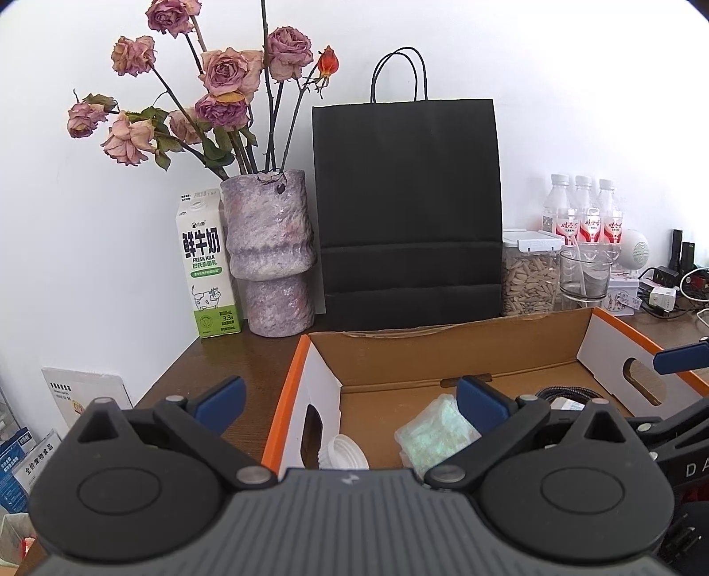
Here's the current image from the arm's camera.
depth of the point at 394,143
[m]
The point at 394,143 sits about 0.407 m away.
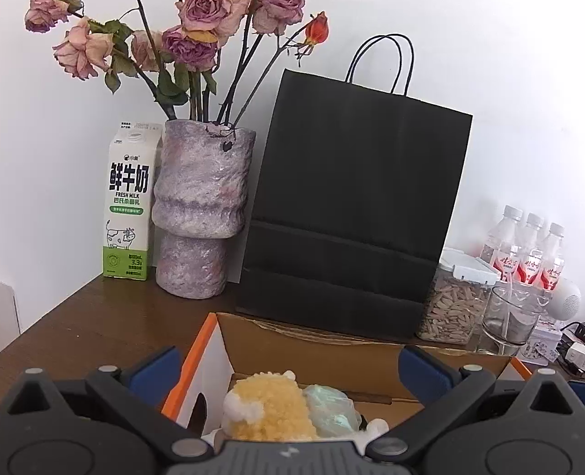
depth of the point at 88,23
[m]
The point at 88,23 sits about 0.278 m away.
